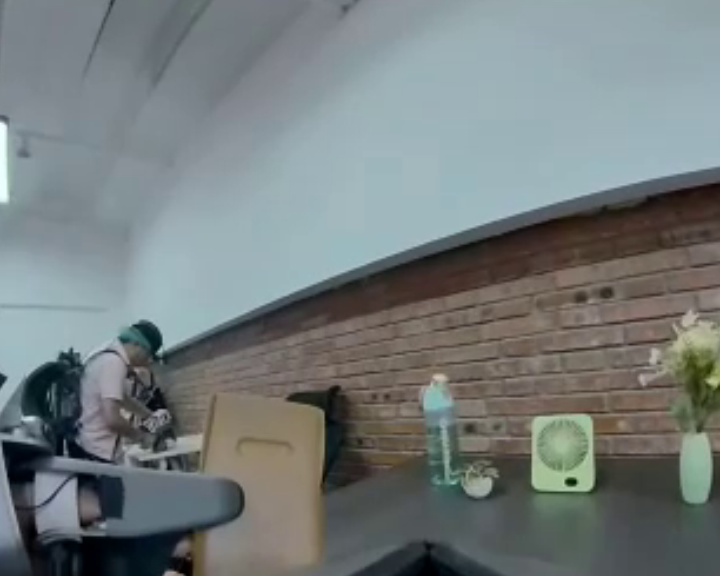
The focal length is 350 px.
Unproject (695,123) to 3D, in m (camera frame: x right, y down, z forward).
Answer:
(0.727, -0.436, 0.590)

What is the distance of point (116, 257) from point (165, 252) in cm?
175.7

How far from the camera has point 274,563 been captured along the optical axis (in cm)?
17.5

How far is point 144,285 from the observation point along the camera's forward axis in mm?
3492

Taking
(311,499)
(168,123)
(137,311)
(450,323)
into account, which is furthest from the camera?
(137,311)

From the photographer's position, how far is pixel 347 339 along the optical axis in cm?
146.9

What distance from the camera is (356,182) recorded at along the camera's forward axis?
1.352 m

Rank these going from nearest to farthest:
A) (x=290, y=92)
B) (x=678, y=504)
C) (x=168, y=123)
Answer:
(x=678, y=504)
(x=290, y=92)
(x=168, y=123)

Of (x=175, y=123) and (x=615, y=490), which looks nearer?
(x=615, y=490)

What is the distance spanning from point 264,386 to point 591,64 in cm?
194.5

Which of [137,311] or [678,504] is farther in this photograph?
[137,311]

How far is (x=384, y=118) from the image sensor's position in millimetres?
1302

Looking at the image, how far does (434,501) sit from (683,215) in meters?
0.937

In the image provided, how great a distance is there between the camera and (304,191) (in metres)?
1.584

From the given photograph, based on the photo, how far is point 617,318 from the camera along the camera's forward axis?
763 millimetres

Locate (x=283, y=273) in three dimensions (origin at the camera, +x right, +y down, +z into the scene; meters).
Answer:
(-0.337, -0.066, 1.618)

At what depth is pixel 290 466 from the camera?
21.8 centimetres

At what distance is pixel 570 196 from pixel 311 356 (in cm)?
124.0

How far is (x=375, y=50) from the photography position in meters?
1.417

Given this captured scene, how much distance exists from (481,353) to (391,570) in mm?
1028

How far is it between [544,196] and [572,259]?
0.197 m

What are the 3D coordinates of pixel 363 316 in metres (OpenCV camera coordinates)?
(0.012, 0.110, 1.419)

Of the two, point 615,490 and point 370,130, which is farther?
point 370,130
